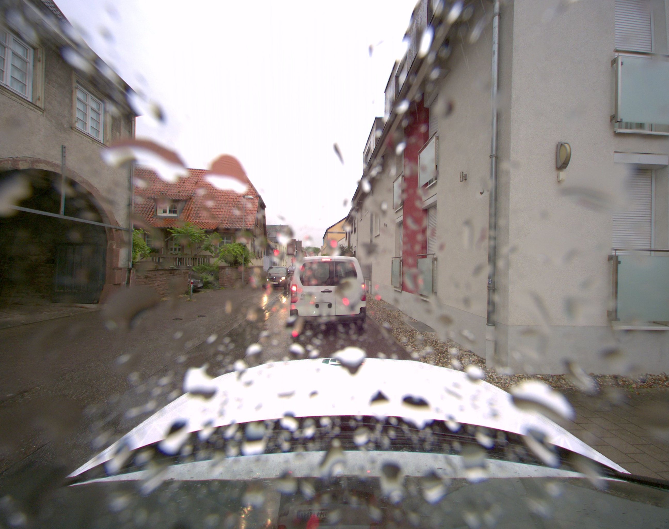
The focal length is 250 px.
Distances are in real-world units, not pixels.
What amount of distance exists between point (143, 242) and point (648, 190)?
45.1ft

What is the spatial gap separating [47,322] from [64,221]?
389 cm

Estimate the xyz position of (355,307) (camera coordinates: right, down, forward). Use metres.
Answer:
(0.37, 0.99, 5.67)

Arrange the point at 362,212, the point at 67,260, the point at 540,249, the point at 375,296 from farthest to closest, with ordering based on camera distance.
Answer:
1. the point at 362,212
2. the point at 375,296
3. the point at 67,260
4. the point at 540,249

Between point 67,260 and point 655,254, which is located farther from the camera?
point 67,260

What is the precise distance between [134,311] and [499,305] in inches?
378

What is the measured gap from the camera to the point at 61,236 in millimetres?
8082

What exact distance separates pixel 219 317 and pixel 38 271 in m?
6.43

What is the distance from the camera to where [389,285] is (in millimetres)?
10125

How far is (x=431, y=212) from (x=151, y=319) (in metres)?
8.05

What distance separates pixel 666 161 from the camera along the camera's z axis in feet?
12.6

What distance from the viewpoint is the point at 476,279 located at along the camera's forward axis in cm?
439

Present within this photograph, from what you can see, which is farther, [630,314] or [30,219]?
[30,219]

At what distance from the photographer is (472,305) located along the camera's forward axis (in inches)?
177

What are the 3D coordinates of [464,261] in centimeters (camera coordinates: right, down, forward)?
(240, -4, 480)

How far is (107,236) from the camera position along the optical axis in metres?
8.35

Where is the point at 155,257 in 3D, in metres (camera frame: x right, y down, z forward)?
(-13.30, -0.36, 18.10)

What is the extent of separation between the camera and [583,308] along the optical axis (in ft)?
12.3

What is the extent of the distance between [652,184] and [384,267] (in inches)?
310

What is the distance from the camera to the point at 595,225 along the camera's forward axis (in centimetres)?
379

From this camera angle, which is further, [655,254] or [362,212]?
[362,212]

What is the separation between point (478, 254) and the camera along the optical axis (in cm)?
433

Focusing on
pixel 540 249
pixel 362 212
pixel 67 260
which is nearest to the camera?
pixel 540 249
